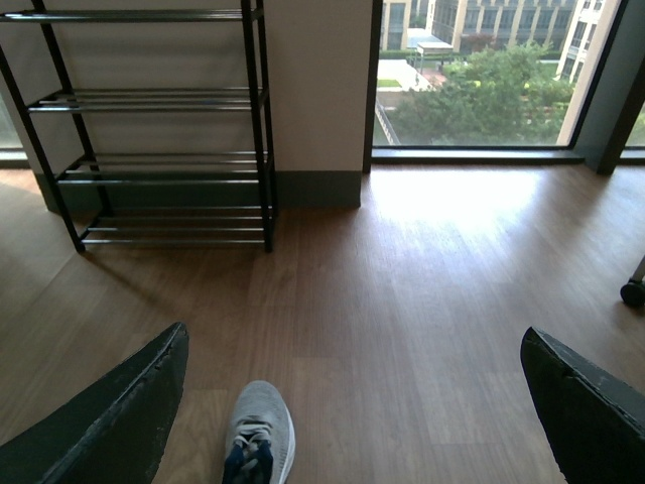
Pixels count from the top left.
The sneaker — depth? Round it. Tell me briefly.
22 inches.
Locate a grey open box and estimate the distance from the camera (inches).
This photo doesn't show any grey open box.
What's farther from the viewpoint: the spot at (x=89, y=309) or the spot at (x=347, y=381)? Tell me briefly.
The spot at (x=89, y=309), I'd say.
